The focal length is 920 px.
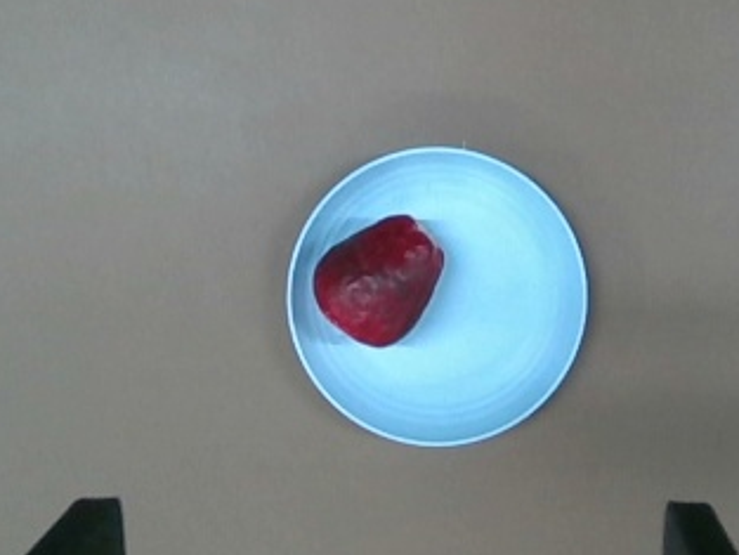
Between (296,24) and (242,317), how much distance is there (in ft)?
0.670

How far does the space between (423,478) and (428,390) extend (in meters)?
0.065

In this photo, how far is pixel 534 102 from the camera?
614mm

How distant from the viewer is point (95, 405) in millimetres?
658

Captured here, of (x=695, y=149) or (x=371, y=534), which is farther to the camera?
(x=371, y=534)

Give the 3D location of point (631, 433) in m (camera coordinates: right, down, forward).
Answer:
(0.182, 0.108, 0.630)

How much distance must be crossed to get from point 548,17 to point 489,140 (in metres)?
0.093

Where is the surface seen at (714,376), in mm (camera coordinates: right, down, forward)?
(239, 69, 621)

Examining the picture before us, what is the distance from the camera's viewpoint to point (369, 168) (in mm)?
606

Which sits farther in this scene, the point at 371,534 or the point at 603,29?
the point at 371,534

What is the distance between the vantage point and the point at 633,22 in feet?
1.978

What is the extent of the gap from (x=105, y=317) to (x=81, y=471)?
0.108 metres

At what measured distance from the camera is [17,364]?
0.660 m

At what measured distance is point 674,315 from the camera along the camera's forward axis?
0.620 metres

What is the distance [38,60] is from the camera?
0.638 metres

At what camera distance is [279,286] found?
64.0cm

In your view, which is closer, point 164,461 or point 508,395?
point 508,395

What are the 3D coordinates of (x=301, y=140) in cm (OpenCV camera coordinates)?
(-4.6, -9.4, 62.9)

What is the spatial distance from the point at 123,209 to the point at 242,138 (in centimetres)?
9.5

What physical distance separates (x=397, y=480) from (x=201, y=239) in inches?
8.44

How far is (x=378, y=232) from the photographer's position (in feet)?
1.866
